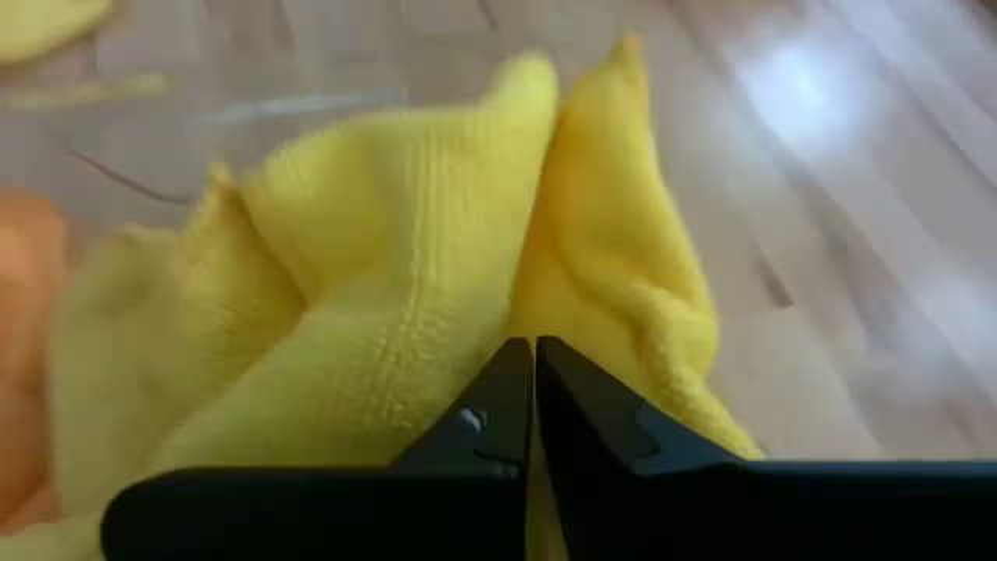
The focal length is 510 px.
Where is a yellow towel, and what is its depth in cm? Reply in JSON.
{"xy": [317, 387], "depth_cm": 8.4}
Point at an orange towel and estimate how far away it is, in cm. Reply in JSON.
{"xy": [33, 226], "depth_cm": 17.3}
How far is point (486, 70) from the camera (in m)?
0.25
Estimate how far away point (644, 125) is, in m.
0.10
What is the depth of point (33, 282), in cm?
15.0
